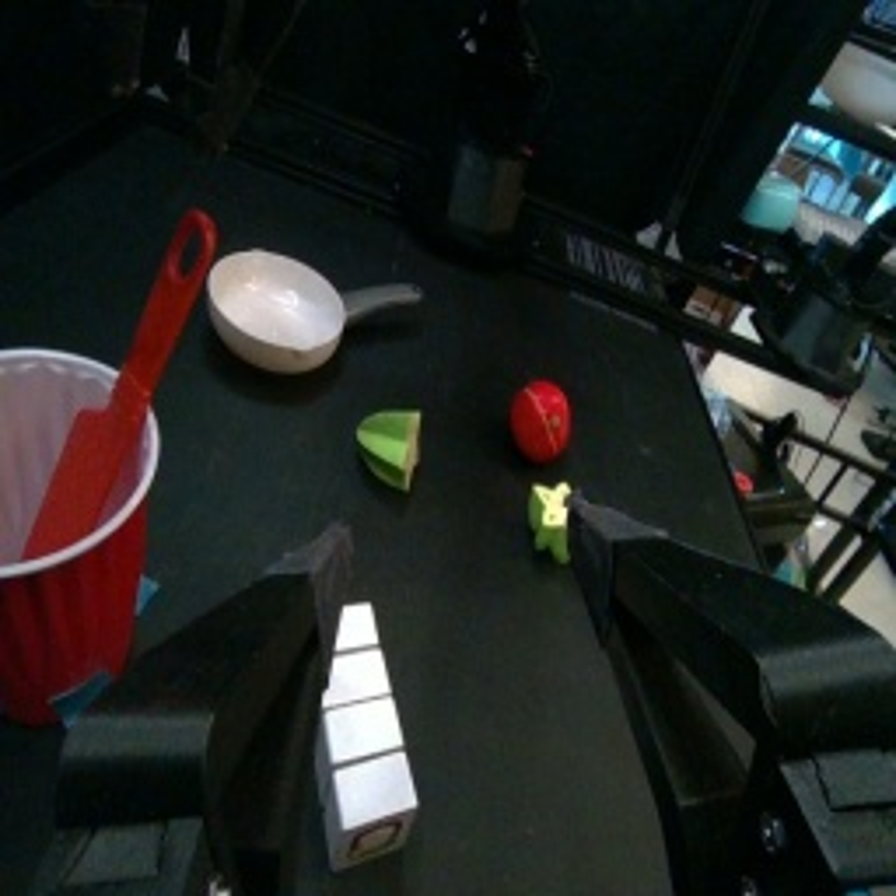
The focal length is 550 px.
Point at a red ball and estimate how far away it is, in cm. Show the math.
Pixel: (540, 411)
Opposite edges: (512, 421), (568, 421)
Apparent span = 568 - 512 = 56 px
True span: about 5.0 cm
Depth = focal length * true span / apparent span = 550 * 5.0 / 56 = 49.1 cm
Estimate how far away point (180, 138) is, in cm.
68.9
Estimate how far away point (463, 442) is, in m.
0.51
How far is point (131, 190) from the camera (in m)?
0.59
